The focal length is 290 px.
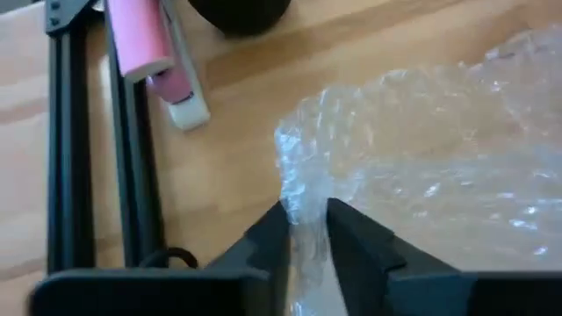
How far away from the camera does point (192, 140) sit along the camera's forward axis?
0.746ft

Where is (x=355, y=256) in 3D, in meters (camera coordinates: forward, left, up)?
(0.076, -0.019, -0.026)

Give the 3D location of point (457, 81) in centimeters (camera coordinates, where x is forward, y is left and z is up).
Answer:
(20.0, -12.3, 5.7)

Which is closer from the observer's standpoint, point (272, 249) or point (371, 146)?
point (272, 249)

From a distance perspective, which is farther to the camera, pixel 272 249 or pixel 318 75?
pixel 318 75

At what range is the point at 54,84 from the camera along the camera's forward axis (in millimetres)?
237

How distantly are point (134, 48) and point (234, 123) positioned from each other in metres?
0.089

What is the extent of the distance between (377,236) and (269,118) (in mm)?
166

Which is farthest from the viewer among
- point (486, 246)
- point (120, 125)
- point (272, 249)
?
point (120, 125)

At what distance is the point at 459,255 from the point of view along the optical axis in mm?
163

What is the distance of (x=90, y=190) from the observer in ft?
0.707

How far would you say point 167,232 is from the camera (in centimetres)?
20.6

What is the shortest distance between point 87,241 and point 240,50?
19.1 centimetres

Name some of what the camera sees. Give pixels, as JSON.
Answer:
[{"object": "bubble wrap", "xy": [303, 206]}]

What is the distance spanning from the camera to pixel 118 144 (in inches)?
8.50

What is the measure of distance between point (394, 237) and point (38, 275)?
249 millimetres

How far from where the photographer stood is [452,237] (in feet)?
0.541

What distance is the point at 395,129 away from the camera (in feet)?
0.620
